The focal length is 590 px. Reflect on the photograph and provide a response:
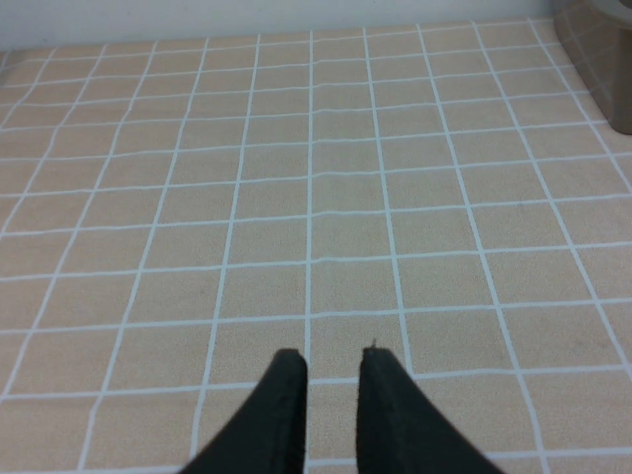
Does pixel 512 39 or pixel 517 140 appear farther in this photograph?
pixel 512 39

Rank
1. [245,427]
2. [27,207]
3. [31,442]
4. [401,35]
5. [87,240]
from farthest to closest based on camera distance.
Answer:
[401,35], [27,207], [87,240], [31,442], [245,427]

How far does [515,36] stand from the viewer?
0.505 metres

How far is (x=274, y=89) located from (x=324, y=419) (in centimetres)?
29.4

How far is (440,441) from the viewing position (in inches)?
3.20

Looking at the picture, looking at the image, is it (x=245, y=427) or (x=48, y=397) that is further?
(x=48, y=397)

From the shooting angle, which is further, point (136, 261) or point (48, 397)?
point (136, 261)

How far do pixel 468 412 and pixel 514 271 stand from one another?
89 mm

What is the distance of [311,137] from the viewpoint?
1.371ft

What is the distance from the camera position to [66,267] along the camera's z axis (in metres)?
0.339

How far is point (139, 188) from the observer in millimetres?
390

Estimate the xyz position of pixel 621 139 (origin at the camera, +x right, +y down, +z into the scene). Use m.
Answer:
(0.198, -0.063, 0.386)

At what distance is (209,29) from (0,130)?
20.6 centimetres

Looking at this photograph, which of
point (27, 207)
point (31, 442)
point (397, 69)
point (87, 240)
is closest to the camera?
point (31, 442)

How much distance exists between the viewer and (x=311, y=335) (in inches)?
11.40

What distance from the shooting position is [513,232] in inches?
13.06

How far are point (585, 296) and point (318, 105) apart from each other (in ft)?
0.787

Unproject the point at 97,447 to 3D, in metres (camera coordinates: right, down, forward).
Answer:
(-0.094, 0.090, 0.255)

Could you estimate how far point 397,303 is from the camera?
0.301 metres

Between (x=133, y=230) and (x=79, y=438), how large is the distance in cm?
13.6

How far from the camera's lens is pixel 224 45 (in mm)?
537

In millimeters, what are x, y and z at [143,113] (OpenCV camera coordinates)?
(-132, -94, 458)

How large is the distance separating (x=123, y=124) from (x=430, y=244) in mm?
256
